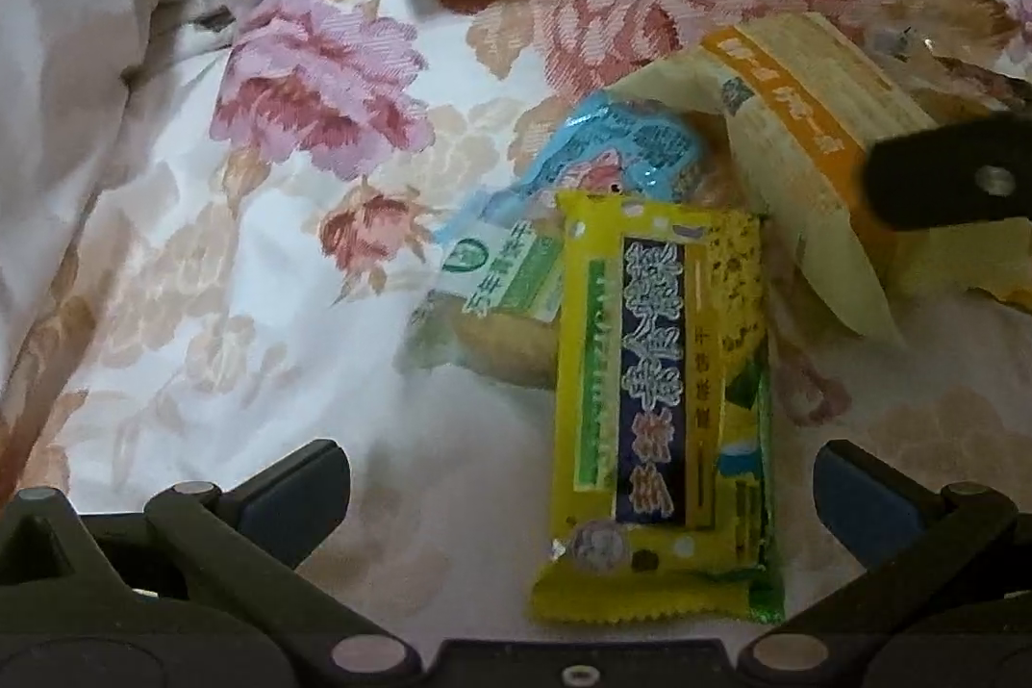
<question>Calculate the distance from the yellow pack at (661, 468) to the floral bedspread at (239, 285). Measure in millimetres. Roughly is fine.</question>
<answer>about 169mm</answer>
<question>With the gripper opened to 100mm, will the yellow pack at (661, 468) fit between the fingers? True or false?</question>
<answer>true</answer>
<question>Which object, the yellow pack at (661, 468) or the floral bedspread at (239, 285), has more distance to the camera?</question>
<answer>the floral bedspread</answer>
